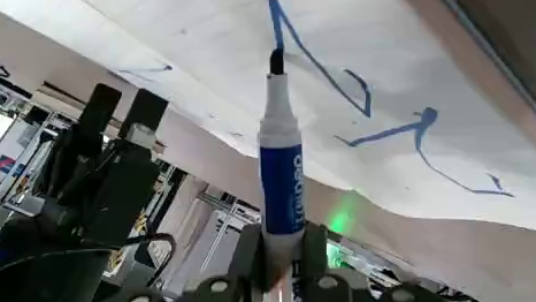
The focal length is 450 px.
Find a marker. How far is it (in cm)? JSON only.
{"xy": [281, 150], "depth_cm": 13.2}
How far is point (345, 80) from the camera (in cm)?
13.7
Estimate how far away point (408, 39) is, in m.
0.104
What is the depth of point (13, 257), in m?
0.271
